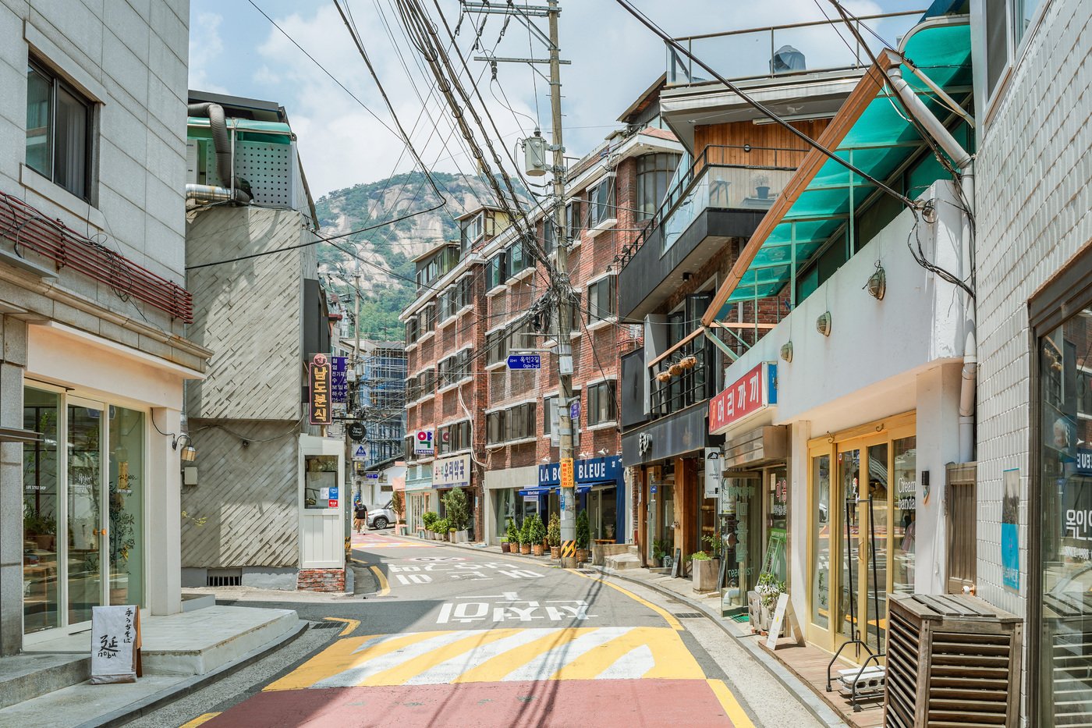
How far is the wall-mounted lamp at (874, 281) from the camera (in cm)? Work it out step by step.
Edges: (880, 263), (873, 298)
Physical span ≈ 29.2 cm
Span in the image = sqrt((880 - 873)^2 + (298 - 263)^2) = 36 px
Focal length ≈ 1050 px
Depth = focal length * physical span / span in the image = 1050 * 29.2 / 36 = 851.7 cm
